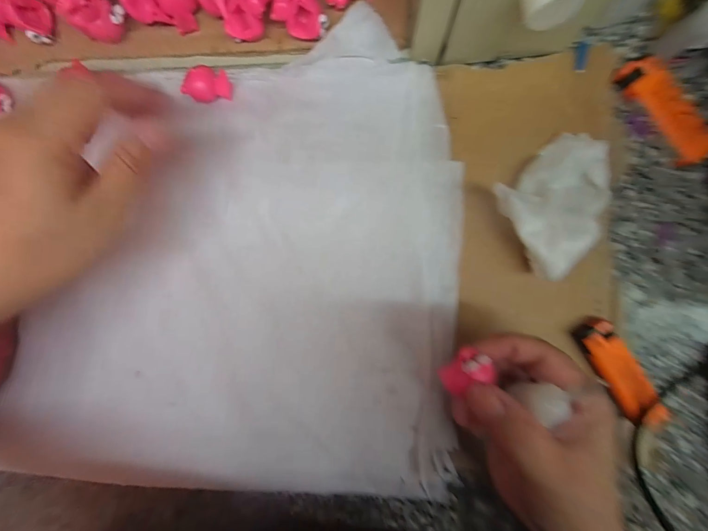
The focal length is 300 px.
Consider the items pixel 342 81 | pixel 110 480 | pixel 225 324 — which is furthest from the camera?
pixel 110 480

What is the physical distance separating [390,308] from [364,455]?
11.5 cm

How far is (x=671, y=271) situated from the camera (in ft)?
0.730

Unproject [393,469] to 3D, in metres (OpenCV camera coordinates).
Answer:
(0.030, 0.155, 0.228)

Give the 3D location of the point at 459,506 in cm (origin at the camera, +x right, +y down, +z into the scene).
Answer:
(8.6, 19.7, 24.5)

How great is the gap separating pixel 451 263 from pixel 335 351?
0.357 ft

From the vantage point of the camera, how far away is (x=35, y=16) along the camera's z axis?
0.725 feet

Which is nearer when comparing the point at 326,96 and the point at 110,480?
the point at 326,96

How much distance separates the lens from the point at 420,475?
225 millimetres

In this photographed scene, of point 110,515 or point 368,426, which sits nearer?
point 368,426

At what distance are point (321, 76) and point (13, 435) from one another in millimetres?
416

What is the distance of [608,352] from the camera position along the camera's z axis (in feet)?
0.687

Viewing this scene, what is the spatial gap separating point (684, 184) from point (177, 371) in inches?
16.35

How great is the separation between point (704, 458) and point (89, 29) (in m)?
0.550

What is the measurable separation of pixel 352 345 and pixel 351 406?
47mm

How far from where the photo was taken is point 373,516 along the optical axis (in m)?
0.253

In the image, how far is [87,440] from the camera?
0.871 ft

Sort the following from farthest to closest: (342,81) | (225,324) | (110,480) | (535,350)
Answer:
(110,480) → (225,324) → (342,81) → (535,350)

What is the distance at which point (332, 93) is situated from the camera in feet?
0.691

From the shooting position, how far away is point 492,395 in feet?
0.468

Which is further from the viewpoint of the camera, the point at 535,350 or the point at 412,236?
the point at 412,236

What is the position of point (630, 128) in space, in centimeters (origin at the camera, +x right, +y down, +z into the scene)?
(20.2, -10.0, 21.9)

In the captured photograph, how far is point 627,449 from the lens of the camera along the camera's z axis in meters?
0.221
